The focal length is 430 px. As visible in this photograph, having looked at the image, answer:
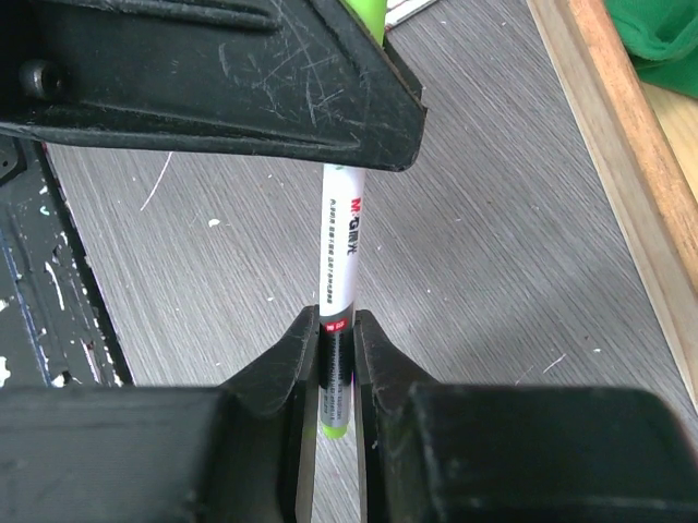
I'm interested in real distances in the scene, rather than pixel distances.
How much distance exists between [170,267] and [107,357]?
8.8 centimetres

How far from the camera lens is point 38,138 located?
0.253 feet

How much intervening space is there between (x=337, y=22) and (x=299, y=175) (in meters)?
0.250

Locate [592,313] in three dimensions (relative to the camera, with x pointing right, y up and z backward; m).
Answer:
(0.148, -0.028, -0.252)

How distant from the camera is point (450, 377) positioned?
267mm

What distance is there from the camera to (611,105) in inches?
8.83

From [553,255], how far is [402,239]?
0.095 meters

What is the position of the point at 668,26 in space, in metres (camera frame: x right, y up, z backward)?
(0.191, 0.141, -0.250)

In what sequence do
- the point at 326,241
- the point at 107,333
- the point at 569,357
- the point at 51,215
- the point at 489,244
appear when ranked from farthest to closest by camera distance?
the point at 51,215, the point at 107,333, the point at 489,244, the point at 569,357, the point at 326,241

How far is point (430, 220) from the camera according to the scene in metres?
0.289

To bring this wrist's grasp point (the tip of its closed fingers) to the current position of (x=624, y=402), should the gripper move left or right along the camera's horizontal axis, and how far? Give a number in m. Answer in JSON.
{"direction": "right", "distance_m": 0.025}

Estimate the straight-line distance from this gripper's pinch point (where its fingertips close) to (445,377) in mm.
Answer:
145

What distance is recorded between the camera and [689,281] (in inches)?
7.82

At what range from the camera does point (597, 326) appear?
250 mm

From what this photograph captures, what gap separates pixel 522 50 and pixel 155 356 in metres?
0.347

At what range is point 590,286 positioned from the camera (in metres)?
0.255

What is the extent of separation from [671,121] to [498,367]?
18.1 centimetres

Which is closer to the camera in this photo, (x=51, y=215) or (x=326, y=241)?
(x=326, y=241)

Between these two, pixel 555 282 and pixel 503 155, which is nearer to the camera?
pixel 555 282

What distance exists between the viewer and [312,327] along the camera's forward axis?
12.2cm

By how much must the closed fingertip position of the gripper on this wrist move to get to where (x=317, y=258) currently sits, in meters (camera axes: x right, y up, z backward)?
(-0.016, 0.023, -0.156)

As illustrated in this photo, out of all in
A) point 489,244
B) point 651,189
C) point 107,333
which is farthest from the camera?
point 107,333

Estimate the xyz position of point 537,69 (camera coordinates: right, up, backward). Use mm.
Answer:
(132, 134, -288)

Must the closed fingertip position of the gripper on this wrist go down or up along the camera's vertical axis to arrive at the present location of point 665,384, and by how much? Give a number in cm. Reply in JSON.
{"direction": "down", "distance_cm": 4.8}

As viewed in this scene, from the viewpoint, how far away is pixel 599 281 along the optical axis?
254 mm

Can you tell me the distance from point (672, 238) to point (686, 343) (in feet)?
0.191

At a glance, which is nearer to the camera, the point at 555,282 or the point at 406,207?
the point at 555,282
